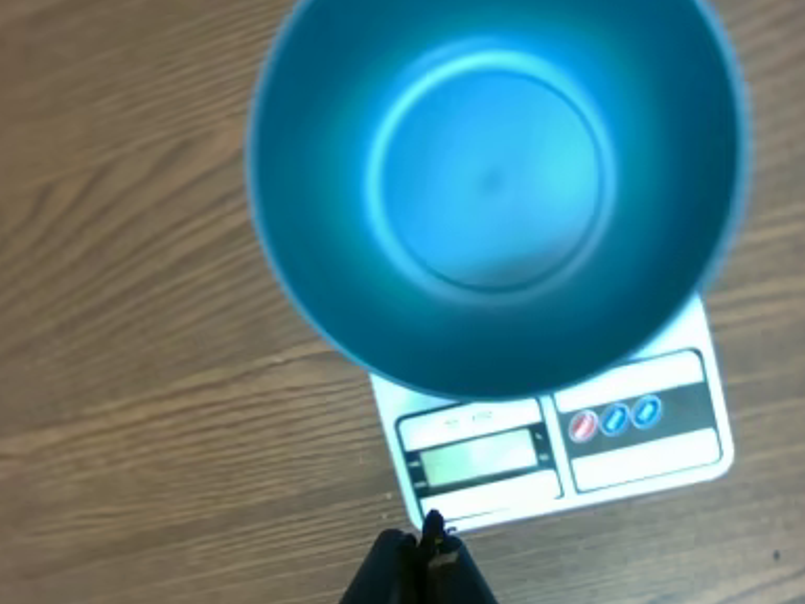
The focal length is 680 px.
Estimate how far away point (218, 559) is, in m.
0.353
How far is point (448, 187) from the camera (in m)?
0.294
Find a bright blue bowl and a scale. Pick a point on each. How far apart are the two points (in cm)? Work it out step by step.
Bright blue bowl: pixel (498, 149), depth ≈ 29.0 cm
Scale: pixel (619, 437), depth ≈ 30.9 cm
Difference in the image plane ≈ 13.8 cm
Depth difference = 30.9 − 29.0 = 1.9 cm
Total distance = √(difference in the image plane² + depth difference²) = √(13.8² + 1.9²) = 13.9 cm
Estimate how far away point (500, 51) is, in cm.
28.1
